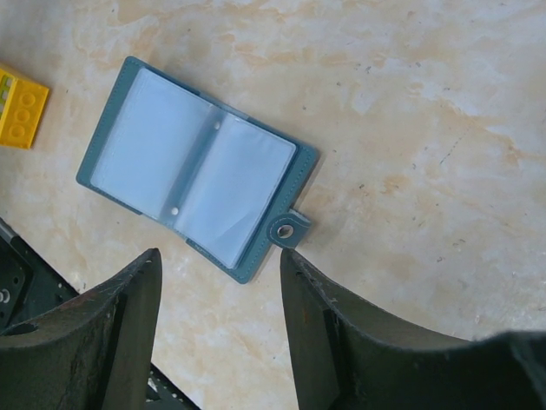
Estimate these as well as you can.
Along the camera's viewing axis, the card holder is 27.2 centimetres out.
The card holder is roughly 10.0 centimetres across.
